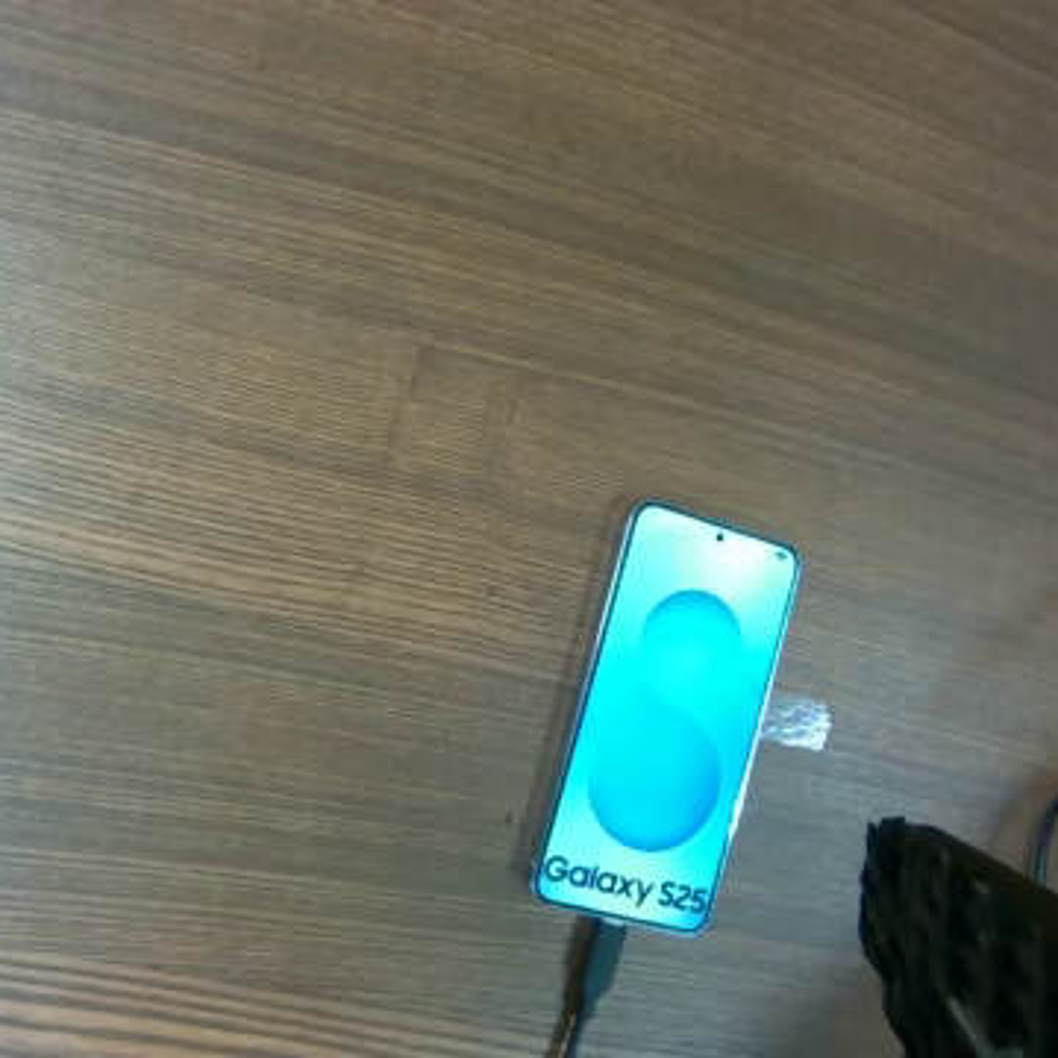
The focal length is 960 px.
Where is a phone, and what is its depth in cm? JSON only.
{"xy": [692, 627], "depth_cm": 34.4}
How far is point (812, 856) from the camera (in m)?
0.364
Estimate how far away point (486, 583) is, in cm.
33.4
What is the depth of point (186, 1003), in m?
0.307
